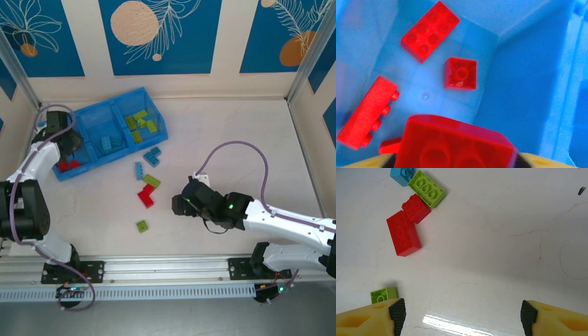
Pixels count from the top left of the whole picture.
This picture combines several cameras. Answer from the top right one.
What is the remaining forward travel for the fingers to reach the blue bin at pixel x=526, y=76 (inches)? 3.0 in
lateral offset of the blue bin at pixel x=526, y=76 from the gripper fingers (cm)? right 6.0 cm
